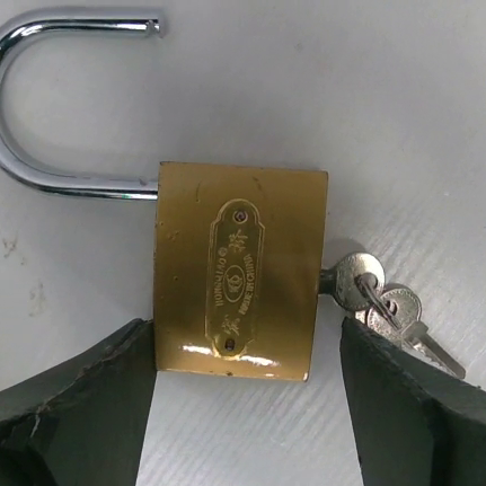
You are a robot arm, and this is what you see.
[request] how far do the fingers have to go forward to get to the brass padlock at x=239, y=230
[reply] 12 mm.
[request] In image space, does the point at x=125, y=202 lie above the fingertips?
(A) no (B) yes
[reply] (B) yes
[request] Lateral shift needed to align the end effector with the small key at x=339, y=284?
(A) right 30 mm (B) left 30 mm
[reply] (A) right 30 mm
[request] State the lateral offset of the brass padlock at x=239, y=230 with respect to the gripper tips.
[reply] Left 3 mm.
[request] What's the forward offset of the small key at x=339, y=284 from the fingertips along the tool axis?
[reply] 10 mm.
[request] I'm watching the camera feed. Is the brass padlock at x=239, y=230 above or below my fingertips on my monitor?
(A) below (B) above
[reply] (B) above
